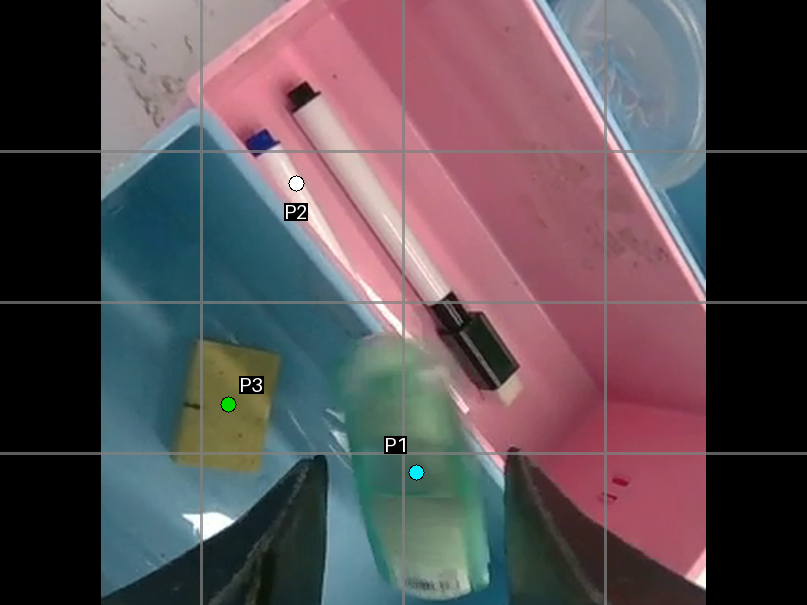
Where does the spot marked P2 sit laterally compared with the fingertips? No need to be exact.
left: 3 cm
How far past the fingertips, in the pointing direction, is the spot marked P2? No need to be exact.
~9 cm
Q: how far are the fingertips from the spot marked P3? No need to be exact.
~6 cm
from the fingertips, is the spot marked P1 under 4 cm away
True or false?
true
